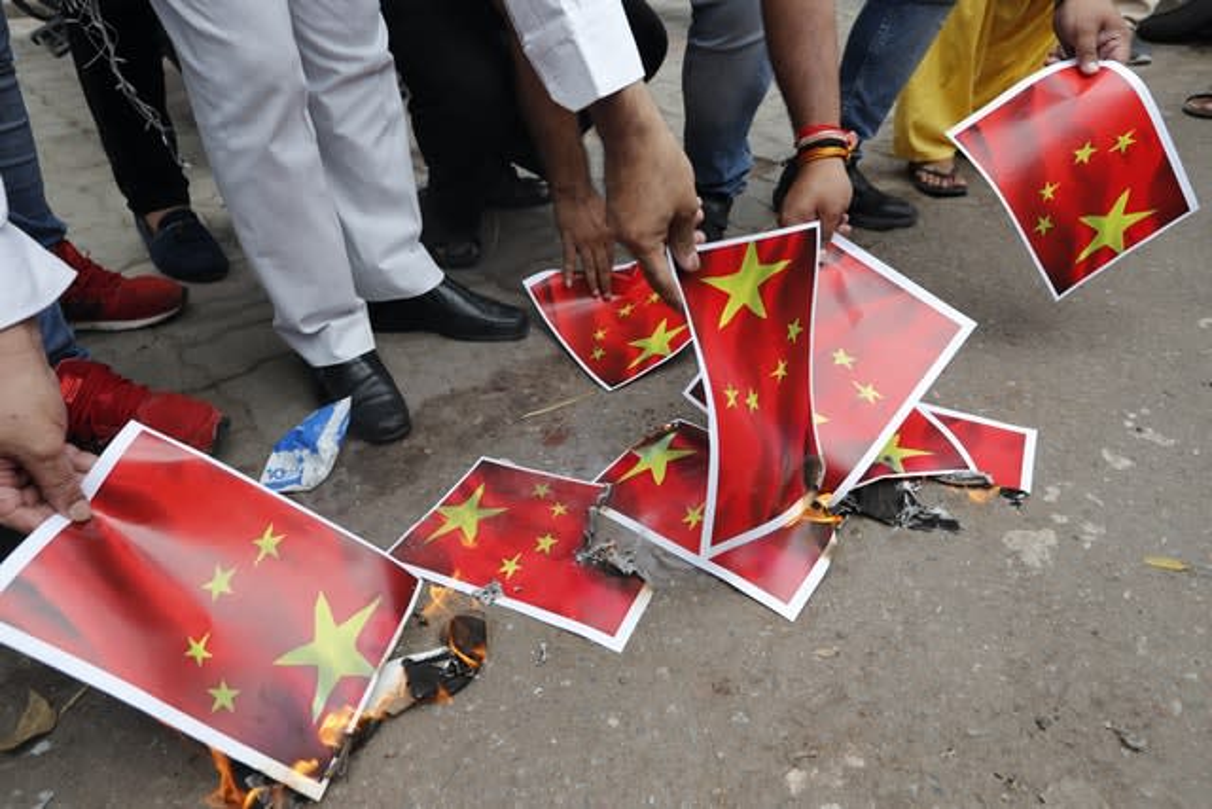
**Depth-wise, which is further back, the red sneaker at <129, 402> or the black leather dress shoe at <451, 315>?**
I think the black leather dress shoe.

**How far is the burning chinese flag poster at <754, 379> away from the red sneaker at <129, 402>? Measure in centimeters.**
It comes to 87 centimeters.

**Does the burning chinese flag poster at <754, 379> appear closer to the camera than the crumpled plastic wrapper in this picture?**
yes

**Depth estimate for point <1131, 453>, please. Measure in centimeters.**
Close to 144 centimeters.

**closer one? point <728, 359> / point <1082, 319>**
point <728, 359>

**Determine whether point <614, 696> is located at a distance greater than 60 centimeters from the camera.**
yes

